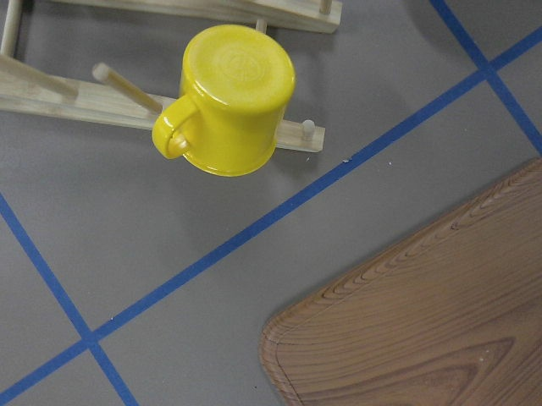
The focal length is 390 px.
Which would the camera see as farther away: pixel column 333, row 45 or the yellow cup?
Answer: pixel column 333, row 45
